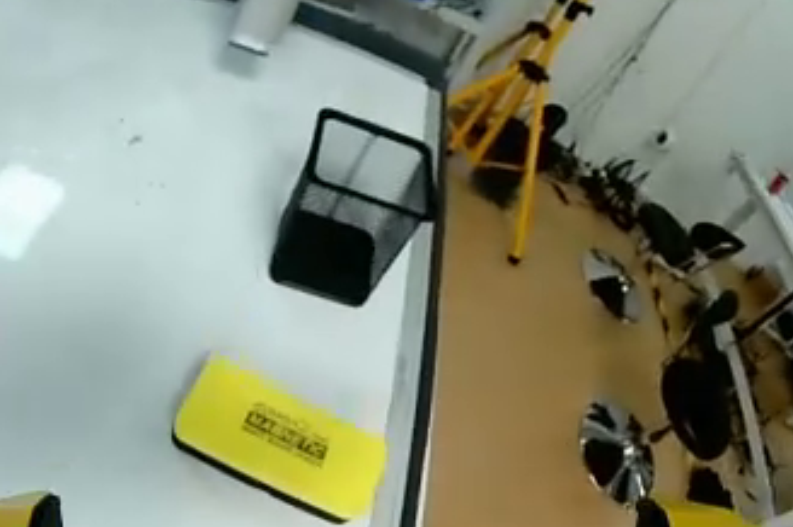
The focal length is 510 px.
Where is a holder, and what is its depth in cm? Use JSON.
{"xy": [354, 206], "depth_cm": 28.6}
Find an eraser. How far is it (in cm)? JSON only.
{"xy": [281, 441], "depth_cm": 25.0}
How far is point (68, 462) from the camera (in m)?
0.223
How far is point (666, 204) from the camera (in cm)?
260.7
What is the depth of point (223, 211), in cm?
36.3
